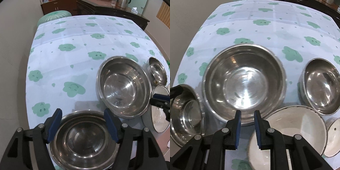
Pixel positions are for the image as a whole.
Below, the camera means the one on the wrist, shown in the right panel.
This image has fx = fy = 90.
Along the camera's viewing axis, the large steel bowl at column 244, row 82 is 23.0 cm out.
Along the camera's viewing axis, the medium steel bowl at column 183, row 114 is 21.5 cm out.
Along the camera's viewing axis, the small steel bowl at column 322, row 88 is 17.9 cm out.
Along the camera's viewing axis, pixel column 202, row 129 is 14.6 cm out.
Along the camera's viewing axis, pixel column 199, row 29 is 33.8 cm out.
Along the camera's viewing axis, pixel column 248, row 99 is 21.7 cm out.
